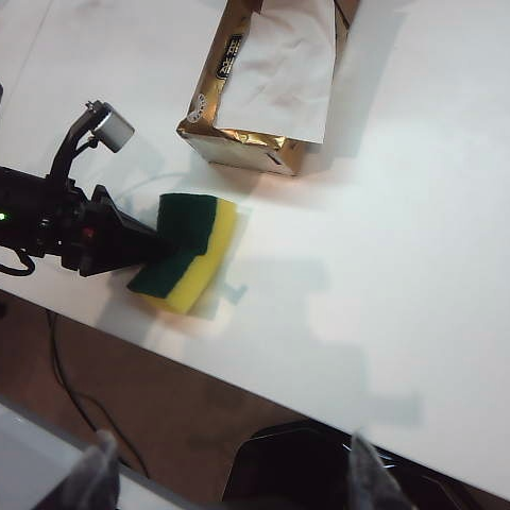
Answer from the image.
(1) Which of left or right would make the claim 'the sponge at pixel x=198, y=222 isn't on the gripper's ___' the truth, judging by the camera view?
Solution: right
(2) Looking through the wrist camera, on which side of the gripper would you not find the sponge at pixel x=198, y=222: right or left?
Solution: right
